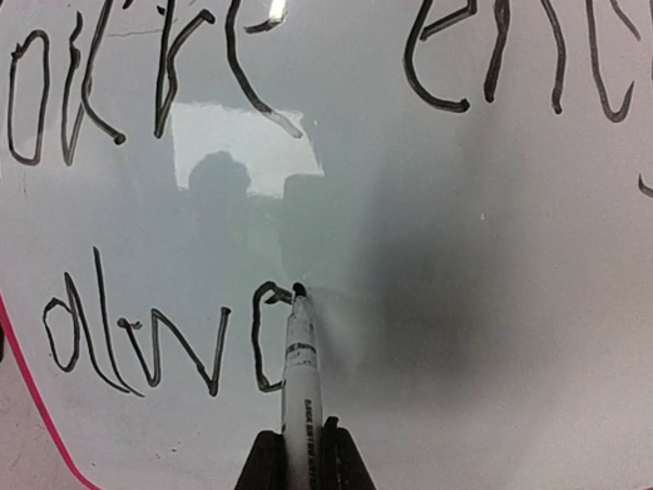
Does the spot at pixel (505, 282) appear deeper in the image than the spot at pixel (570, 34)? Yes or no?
yes
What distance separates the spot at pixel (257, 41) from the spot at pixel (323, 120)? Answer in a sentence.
The distance is about 1.2 inches.
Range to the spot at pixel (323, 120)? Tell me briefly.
About 4.7 inches from the camera.
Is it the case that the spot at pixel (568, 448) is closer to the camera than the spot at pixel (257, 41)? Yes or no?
no
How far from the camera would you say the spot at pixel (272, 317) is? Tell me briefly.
Close to 5.6 inches.
